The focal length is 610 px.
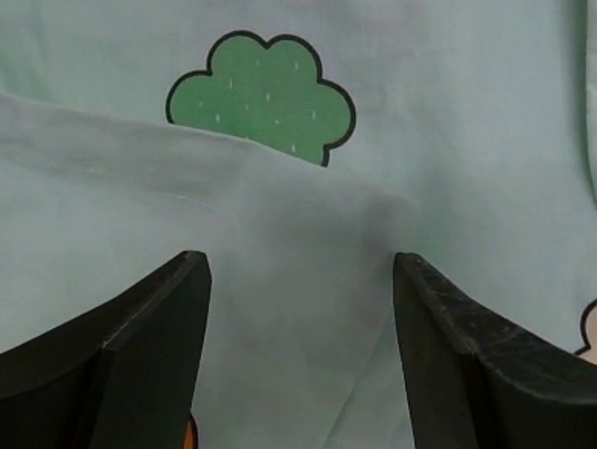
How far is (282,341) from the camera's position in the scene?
0.17 metres

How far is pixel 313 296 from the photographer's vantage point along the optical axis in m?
0.17

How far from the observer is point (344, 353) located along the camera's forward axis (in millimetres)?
168

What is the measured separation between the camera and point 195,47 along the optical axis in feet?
0.55

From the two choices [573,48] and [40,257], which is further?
[40,257]

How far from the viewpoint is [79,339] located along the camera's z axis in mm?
91

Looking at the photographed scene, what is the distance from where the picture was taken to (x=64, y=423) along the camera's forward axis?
0.229ft

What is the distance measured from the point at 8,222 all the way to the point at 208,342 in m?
0.07

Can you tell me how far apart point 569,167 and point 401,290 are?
0.177ft

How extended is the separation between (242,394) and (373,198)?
0.07m

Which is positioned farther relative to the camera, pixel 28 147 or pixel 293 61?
pixel 28 147

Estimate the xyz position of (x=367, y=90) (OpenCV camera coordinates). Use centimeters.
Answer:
(1.8, -3.5, 15.6)

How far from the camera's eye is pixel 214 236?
174 mm

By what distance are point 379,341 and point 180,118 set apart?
8.3 cm

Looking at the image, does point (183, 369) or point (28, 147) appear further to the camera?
point (28, 147)

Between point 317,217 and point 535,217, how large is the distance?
56mm

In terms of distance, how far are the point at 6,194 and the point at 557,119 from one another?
0.535ft

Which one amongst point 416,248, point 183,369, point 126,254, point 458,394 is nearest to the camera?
point 458,394

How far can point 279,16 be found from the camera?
160 millimetres

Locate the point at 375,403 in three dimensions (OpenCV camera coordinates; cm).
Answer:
(2.1, 4.9, 16.7)

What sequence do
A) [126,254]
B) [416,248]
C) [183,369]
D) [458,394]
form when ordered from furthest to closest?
[126,254] > [416,248] > [183,369] > [458,394]

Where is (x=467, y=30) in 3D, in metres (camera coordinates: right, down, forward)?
(0.042, -0.048, 0.147)

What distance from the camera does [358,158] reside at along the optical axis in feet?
0.52
